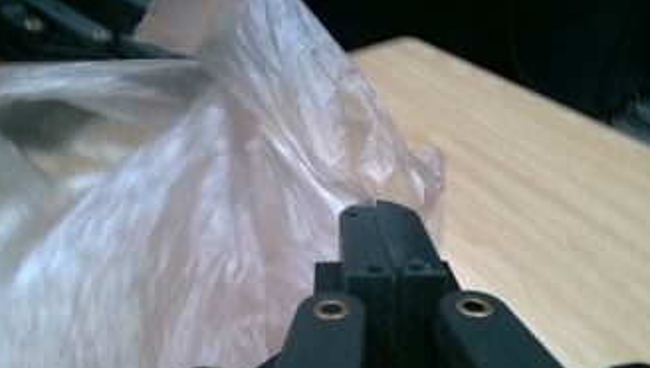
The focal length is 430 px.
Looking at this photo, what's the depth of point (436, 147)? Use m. approx. 0.455 meters
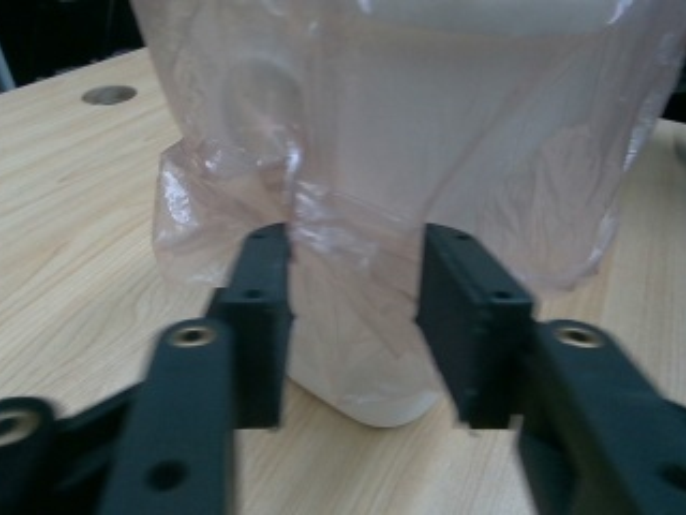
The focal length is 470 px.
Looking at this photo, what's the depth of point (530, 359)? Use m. approx. 0.077 meters
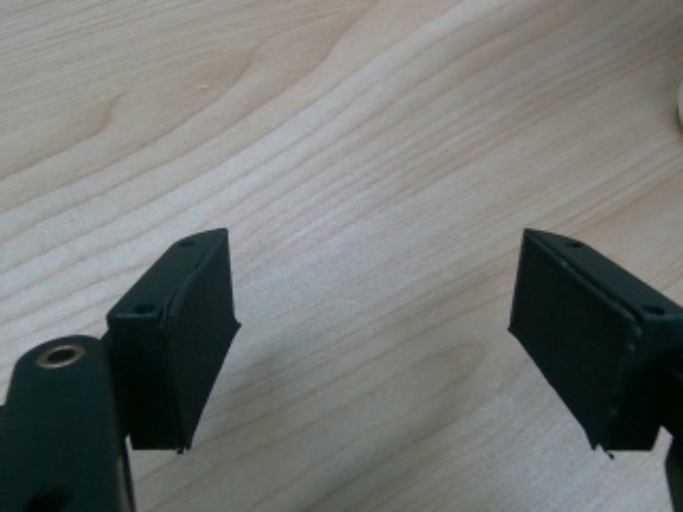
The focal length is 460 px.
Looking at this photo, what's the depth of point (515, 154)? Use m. approx. 0.152 meters
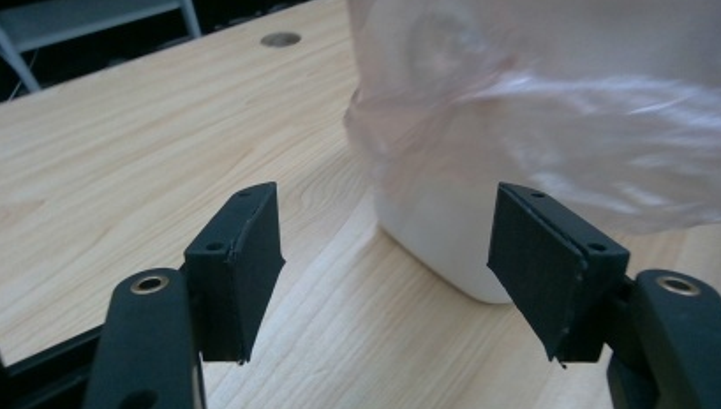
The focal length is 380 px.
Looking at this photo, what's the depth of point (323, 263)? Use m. approx. 0.217 meters
